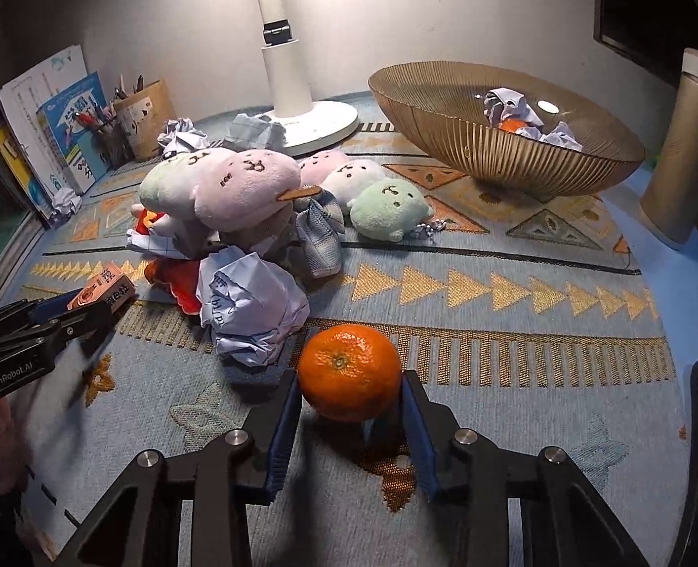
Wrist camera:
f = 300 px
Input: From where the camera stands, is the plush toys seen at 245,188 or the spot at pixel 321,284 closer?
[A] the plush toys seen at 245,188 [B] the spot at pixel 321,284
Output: A
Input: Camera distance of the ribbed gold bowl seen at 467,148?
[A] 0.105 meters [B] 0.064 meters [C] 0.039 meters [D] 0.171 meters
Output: D
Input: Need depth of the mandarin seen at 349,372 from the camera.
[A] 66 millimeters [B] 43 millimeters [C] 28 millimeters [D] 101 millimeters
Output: D
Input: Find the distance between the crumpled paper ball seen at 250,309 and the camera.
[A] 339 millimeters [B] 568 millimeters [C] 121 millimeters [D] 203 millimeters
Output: C
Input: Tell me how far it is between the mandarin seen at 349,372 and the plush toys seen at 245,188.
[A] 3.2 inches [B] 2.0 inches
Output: A
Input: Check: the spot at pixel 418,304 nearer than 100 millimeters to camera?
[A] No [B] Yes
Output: A
